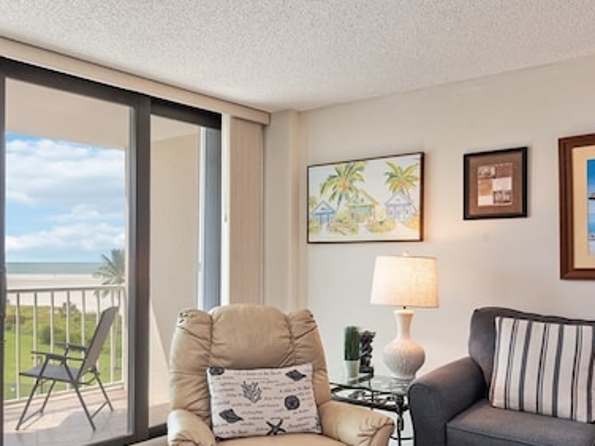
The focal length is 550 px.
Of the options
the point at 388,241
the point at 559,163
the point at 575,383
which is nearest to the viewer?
the point at 575,383

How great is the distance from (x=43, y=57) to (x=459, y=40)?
221 centimetres

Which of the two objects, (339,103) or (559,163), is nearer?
(559,163)

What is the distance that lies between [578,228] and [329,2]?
188 centimetres

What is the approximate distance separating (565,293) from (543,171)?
719 millimetres

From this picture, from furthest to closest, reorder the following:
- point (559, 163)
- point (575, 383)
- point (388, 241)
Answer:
point (388, 241) > point (559, 163) > point (575, 383)

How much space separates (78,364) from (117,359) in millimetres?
354

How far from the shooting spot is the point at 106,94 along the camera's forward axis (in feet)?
11.4

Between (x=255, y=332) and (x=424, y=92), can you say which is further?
(x=424, y=92)

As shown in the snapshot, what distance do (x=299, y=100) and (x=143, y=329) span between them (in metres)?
1.96

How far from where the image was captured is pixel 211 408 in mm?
2479

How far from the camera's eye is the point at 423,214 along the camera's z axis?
3758 millimetres

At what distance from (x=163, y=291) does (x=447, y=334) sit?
6.50ft

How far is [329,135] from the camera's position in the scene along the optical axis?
426 cm

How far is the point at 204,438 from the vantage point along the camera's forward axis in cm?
209

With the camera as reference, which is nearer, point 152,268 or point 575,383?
point 575,383

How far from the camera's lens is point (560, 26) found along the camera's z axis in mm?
2848

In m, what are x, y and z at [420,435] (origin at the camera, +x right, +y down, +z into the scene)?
(0.59, 1.04, 2.69)

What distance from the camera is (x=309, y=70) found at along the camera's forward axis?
3.43 m

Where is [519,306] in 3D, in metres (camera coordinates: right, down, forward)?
(1.33, 0.50, 3.39)

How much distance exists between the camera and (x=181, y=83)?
3.62 meters

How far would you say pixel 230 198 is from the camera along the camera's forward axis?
411 centimetres

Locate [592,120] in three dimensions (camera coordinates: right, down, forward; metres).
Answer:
(1.64, -0.56, 3.25)
